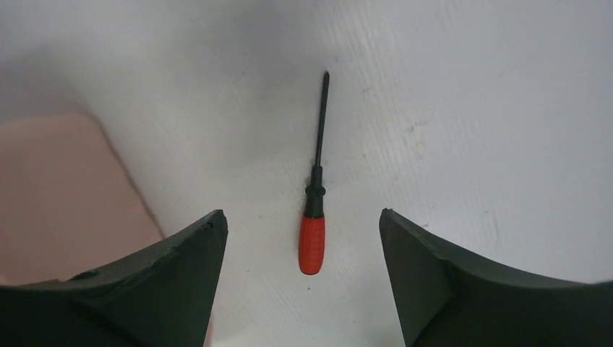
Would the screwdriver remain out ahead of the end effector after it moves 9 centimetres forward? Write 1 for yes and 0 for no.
0
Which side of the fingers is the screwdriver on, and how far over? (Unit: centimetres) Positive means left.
-0.6
